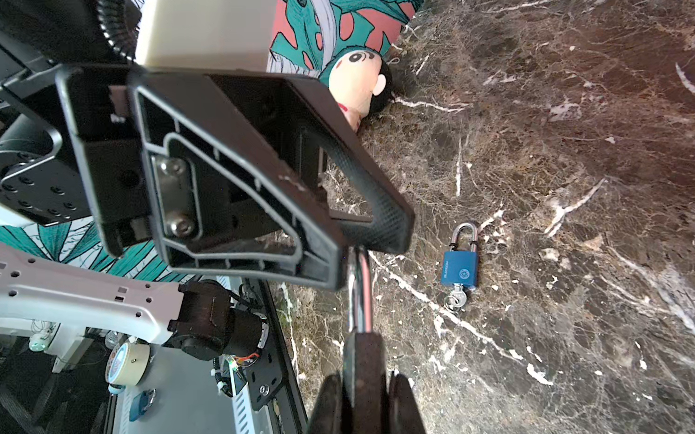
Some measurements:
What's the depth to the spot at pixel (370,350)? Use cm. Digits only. 8.5
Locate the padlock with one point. (363,422)
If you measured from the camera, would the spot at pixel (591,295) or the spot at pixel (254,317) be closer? spot at pixel (591,295)
